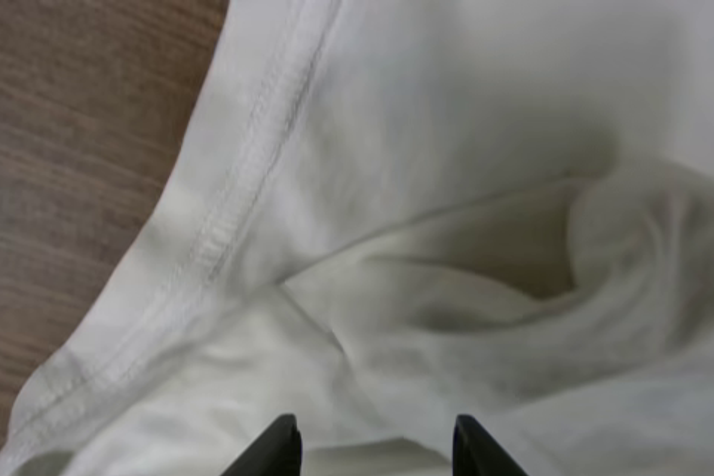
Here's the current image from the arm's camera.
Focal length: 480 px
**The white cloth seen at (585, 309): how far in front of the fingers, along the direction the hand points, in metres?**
approximately 0.048 metres

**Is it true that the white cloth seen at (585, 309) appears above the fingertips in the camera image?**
yes

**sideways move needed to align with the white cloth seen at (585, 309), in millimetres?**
59 millimetres right

